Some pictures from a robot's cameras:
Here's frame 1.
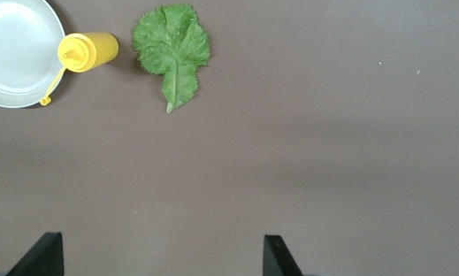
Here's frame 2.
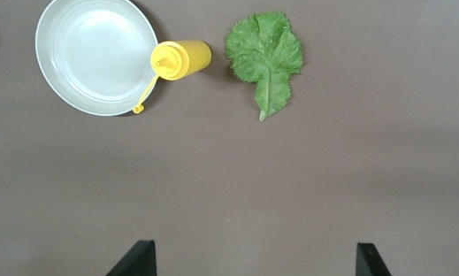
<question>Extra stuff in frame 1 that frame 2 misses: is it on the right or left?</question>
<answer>right</answer>
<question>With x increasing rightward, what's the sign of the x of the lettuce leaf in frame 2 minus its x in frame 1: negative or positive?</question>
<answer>positive</answer>
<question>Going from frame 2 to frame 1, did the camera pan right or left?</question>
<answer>right</answer>
